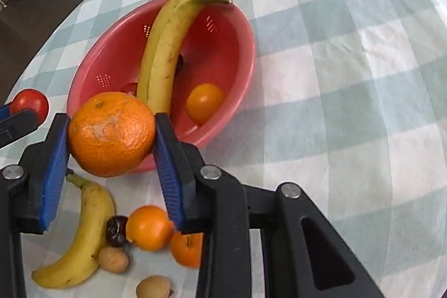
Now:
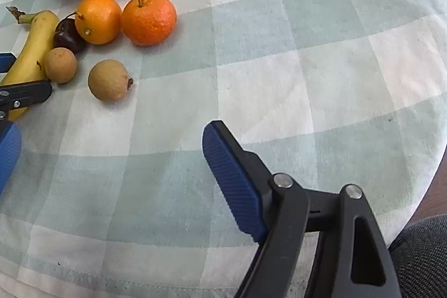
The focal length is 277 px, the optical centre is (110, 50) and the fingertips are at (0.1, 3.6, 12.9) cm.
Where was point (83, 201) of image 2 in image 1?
out of view
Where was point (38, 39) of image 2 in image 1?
[91, 230]
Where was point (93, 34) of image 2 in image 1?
[143, 244]
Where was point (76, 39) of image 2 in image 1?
[127, 239]
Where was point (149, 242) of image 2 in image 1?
out of view
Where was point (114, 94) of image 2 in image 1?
out of view
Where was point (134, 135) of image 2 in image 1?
out of view
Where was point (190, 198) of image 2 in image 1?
out of view
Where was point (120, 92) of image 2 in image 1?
out of view
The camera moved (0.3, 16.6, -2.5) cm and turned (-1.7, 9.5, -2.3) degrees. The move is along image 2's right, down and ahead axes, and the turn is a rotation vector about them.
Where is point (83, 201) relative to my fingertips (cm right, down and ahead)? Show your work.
Match in image 1: out of view, so can't triangulate
Depth ~ 14.8 cm
Right of the camera ~ -1.6 cm
Down from the camera ~ 9.0 cm
Offset = (right, down, depth) - fingertips = (-1.6, 9.0, 14.8) - (0.1, 3.6, 12.9) = (-1.7, 5.4, 1.9) cm
Between the fingers? no
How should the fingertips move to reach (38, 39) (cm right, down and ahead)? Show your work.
Match in image 1: (91, 230)
Lens distortion: too large to triangulate
Depth ~ 23.4 cm
Right of the camera = (x - centre x) * depth / focal length = (38 - 110) * 23.4 / 277 = -6.1 cm
Down from the camera = (y - centre y) * depth / focal length = (39 - 50) * 23.4 / 277 = -0.9 cm
Offset = (right, down, depth) - fingertips = (-6.1, -0.9, 23.4) - (0.1, 3.6, 12.9) = (-6.2, -4.5, 10.5) cm
Between the fingers? no
